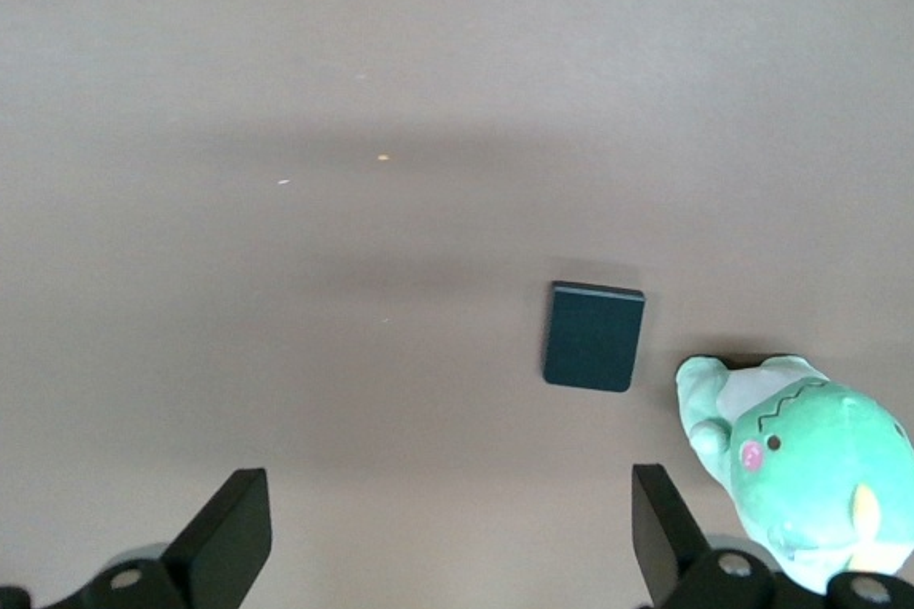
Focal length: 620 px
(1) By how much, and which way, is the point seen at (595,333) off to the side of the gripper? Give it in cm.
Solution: The TCP must translate sideways to align with the point seen at (595,333), by 10 centimeters to the right.
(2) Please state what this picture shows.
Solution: The picture shows a green plush toy and a dark teal rectangular object on a plain greyish surface, with two black gripper fingers at the bottom edge.
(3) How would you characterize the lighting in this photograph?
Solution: Soft, somewhat dim, with faint shadows
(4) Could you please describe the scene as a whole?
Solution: The scene is a mostly bare, grey-beige surface with a few tiny specks on it. A dark teal rectangular object lies right of center, and a mint green plush toy with a pink cheek lies at the lower right. Two black gripper fingers extend into view from the bottom of the image.
